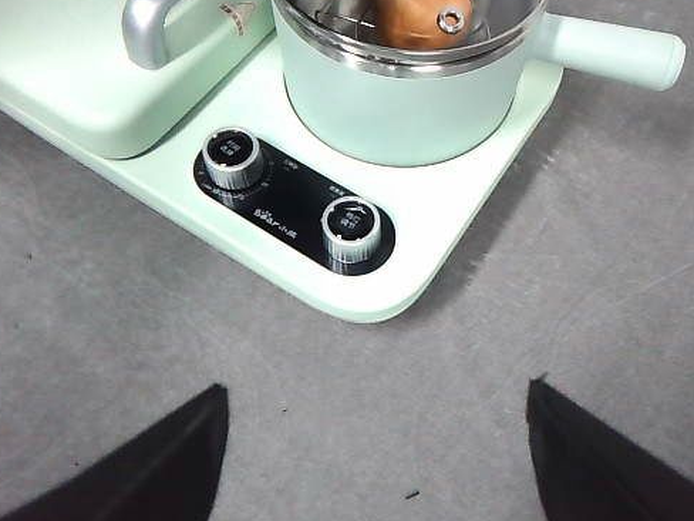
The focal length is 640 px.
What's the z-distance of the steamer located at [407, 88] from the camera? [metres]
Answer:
Somewhere near 0.331m.
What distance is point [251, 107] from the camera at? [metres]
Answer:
Around 0.410m.
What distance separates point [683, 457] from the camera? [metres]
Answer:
Close to 0.366m.
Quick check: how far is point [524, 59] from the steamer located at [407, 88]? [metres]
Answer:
Approximately 0.076m.
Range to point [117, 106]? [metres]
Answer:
Depth: 0.369m.
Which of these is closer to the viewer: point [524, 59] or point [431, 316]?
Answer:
I'd say point [524, 59].
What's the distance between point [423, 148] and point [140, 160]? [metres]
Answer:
Just about 0.170m.
